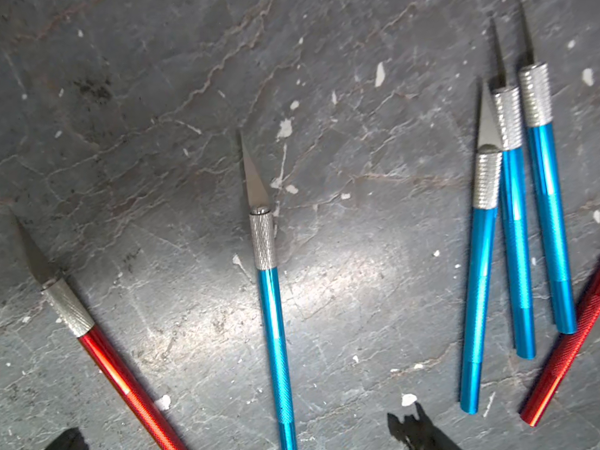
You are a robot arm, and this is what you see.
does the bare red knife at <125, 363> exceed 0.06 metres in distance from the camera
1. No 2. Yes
2
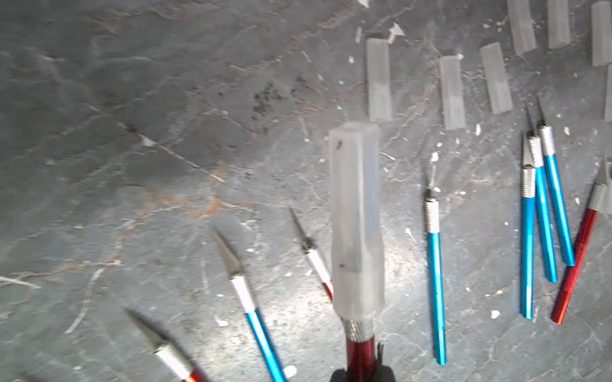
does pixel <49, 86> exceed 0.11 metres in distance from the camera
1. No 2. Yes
2
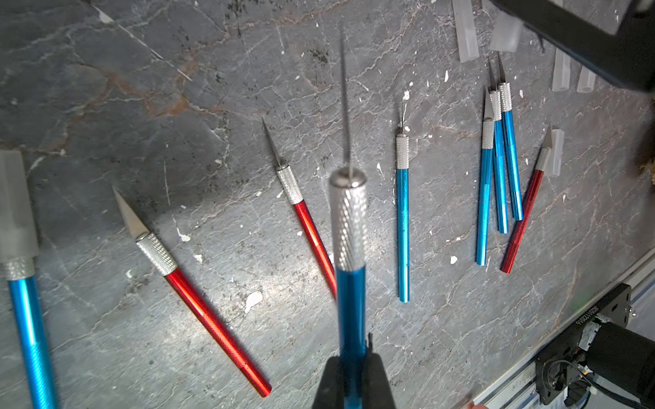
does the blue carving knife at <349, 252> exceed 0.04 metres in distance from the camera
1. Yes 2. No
1
